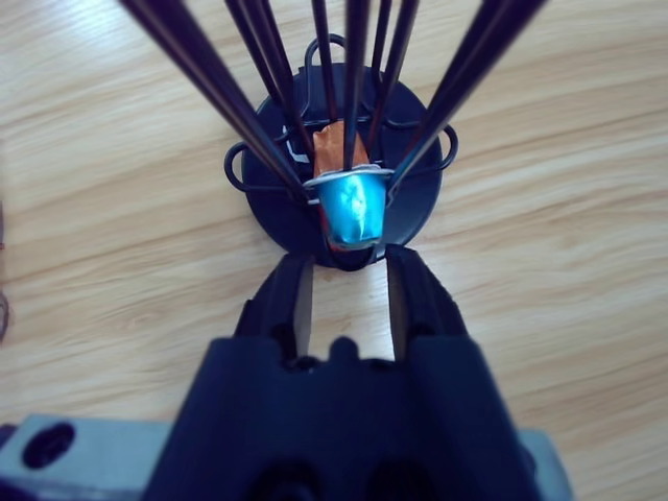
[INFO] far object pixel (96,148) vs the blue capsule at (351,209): pixel (96,148)
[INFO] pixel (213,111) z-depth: 17.5 cm
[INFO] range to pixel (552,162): 17.7 cm
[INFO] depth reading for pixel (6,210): 17.9 cm
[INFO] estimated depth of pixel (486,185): 17.7 cm
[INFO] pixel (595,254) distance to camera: 17.9 cm
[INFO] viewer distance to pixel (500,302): 18.1 cm
